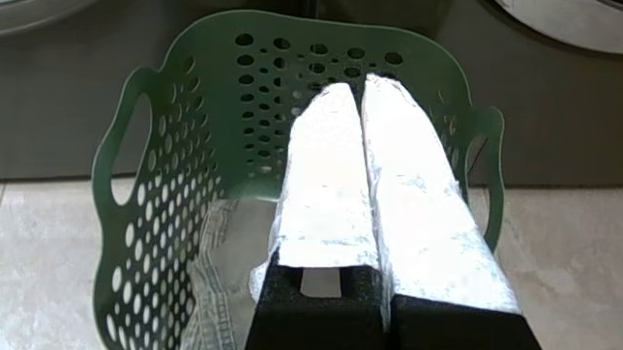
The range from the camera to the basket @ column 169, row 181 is 0.649 metres.
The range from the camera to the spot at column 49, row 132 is 0.792 metres.
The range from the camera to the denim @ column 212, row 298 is 0.620 metres.
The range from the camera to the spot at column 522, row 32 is 0.653 metres.
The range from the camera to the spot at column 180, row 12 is 0.653 metres.
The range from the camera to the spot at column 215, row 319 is 0.607 metres.
